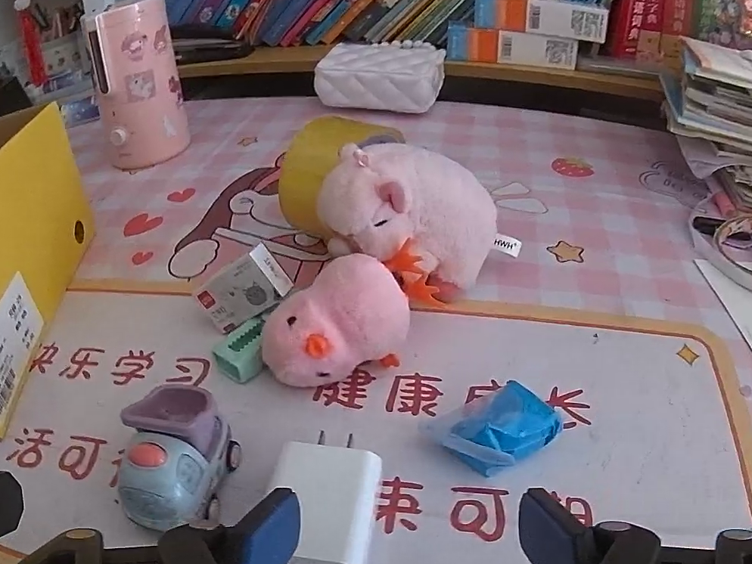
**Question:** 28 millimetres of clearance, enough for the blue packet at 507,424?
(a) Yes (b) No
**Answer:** b

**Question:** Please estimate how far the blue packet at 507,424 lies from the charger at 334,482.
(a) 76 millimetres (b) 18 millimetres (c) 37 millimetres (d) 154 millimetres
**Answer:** a

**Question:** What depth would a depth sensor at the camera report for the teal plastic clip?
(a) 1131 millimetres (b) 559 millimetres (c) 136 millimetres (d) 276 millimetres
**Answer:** d

